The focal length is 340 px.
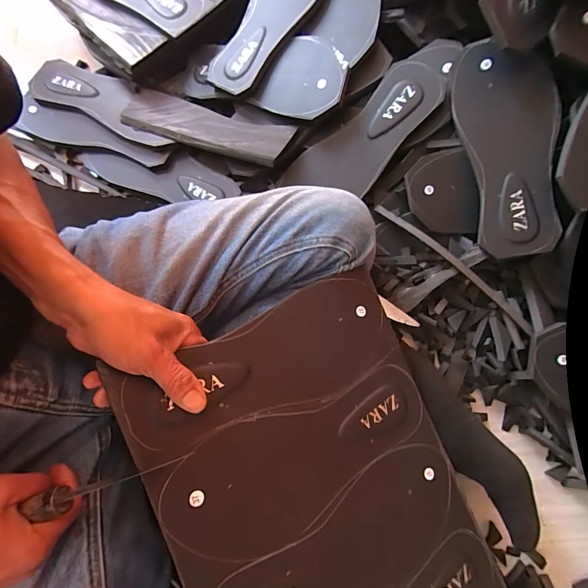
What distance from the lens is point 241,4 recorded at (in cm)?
47.4

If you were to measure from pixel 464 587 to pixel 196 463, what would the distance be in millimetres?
278

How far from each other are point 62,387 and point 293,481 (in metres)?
0.219

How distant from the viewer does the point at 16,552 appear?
23.1 centimetres

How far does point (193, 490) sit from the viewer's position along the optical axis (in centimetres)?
25.6

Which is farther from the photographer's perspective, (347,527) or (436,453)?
(436,453)

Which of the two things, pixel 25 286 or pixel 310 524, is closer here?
pixel 25 286

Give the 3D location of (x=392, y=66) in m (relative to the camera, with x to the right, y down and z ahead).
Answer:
(0.121, -0.281, 0.424)

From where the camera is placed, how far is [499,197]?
398 millimetres

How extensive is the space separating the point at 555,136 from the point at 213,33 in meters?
0.463

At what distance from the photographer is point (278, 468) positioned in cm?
28.4

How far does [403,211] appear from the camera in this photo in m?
0.443

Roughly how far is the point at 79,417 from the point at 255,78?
1.474ft

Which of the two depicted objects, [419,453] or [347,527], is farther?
[419,453]

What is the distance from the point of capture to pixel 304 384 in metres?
0.311

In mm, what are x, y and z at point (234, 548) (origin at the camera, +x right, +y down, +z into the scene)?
(-44, 190, 257)

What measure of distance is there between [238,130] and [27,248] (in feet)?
1.038

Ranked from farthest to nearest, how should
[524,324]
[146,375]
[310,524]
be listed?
[524,324]
[310,524]
[146,375]

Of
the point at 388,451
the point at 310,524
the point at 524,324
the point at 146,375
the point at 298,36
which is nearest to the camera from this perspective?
the point at 146,375

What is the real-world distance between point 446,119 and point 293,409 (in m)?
0.388

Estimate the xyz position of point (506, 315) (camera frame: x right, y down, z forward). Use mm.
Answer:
(254, 26, 413)

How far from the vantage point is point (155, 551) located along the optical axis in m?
0.316

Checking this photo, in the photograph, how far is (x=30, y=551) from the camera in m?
0.236
